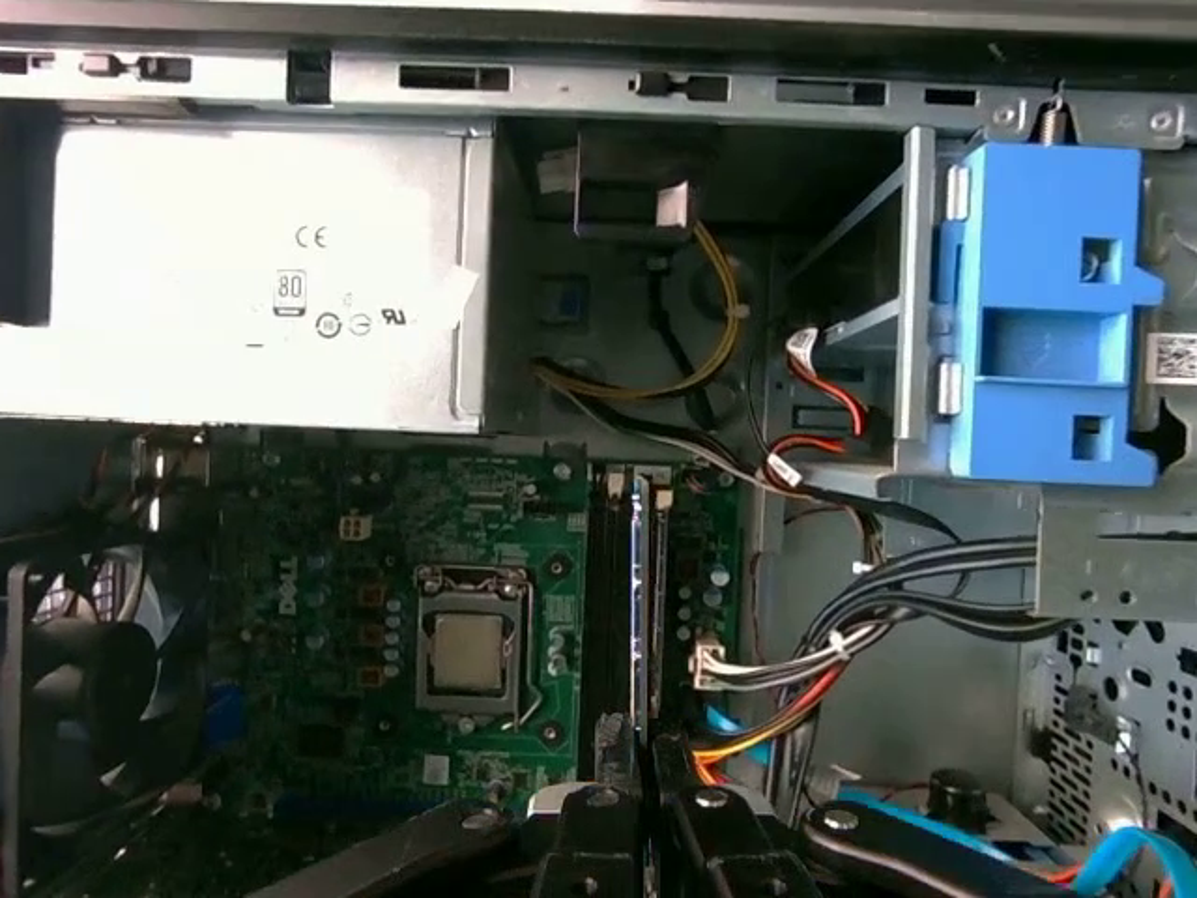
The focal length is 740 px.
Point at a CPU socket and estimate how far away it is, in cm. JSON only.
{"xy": [475, 608], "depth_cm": 32.9}
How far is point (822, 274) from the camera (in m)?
0.279
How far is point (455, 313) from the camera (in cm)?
19.1
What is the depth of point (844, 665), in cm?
27.9
